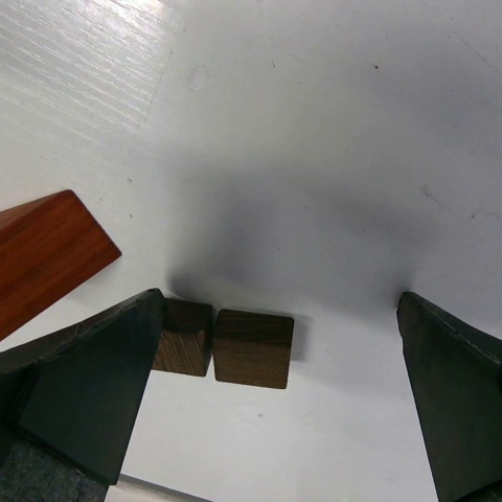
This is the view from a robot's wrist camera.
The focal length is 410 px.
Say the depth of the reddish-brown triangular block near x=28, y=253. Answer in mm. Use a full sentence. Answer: The depth of the reddish-brown triangular block near x=28, y=253 is 129 millimeters.
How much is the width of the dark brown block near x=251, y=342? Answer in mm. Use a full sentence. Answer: The span of the dark brown block near x=251, y=342 from edge to edge is 29 millimeters.
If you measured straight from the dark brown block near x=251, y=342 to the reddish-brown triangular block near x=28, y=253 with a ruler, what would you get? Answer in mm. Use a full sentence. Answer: The reddish-brown triangular block near x=28, y=253 lies at a distance from the dark brown block near x=251, y=342 of about 80 millimeters.
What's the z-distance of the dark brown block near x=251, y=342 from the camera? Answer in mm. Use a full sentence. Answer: The dark brown block near x=251, y=342 is at a depth of 153 millimeters.
